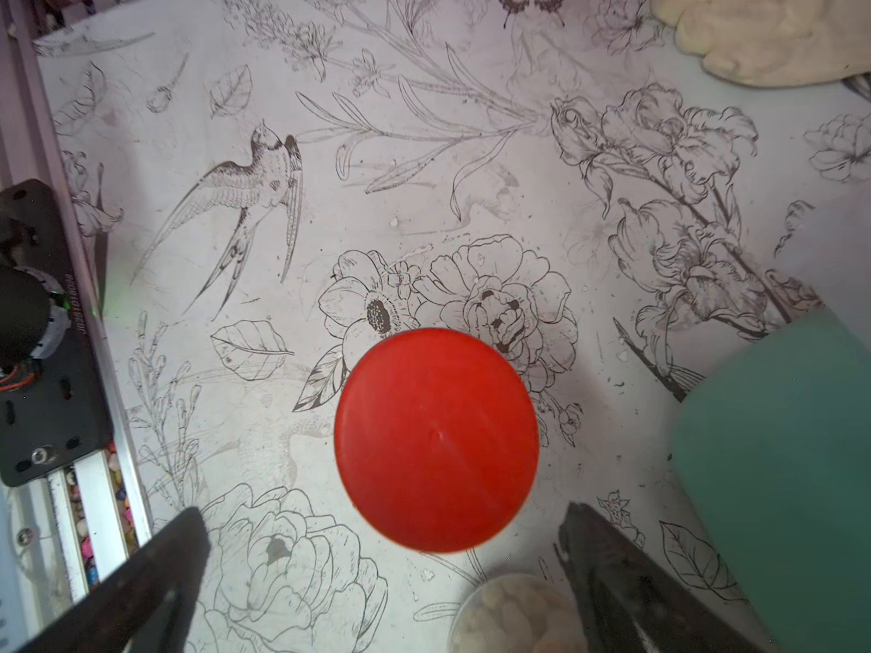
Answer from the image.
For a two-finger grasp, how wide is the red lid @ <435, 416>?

about 6 cm

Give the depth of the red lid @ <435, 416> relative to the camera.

about 11 cm

